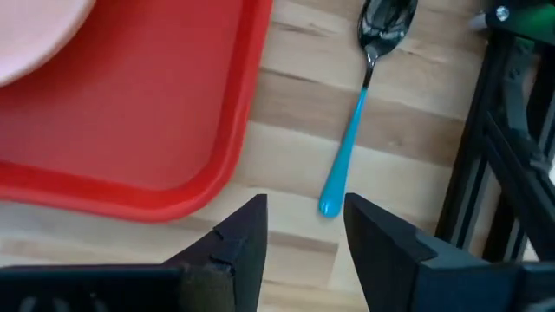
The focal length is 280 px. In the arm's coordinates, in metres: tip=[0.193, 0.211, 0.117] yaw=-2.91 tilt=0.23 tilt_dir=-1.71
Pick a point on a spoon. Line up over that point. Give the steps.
Spoon: at (360, 103)
Going straight down, the gripper lands at: (281, 153)
Error right in the picture ≈ 0.067 m
Error up in the picture ≈ 0.044 m
Picture right, in the arm's axes = (cos(yaw), sin(yaw)) = (cos(-2.91), sin(-2.91)) = (-0.973, -0.230)
Picture up, in the arm's axes = (-sin(yaw), cos(yaw)) = (0.230, -0.973)
Move = error right × picture right + error up × picture up = 0.067 × (-0.973, -0.230) + 0.044 × (0.230, -0.973) = (-0.055, -0.058) m
New position = tip + move = (0.193, 0.211) + (-0.055, -0.058) = (0.138, 0.153) m
Distance to move = √((-0.055)² + (-0.058)²) = 0.080 m
Lined up already (within 0.02 m)? 0.080 ≥ 0.02, so no
